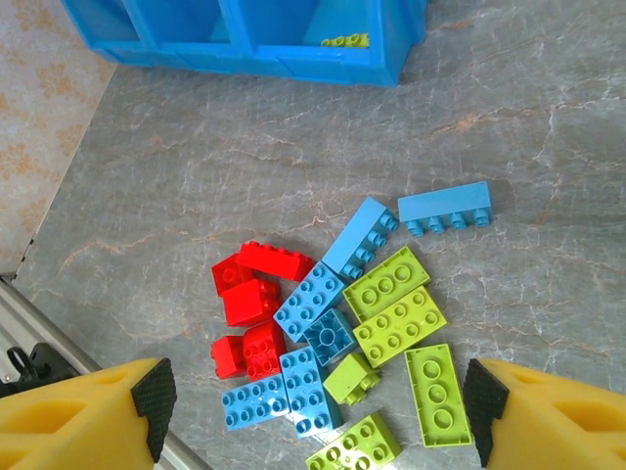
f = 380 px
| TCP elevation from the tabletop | 0.213 m |
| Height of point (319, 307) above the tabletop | 0.019 m |
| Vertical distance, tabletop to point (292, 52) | 0.057 m |
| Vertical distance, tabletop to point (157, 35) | 0.065 m |
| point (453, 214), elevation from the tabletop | 0.029 m |
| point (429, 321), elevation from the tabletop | 0.020 m |
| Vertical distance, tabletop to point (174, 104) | 0.000 m |
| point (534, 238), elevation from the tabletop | 0.000 m |
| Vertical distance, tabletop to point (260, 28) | 0.062 m |
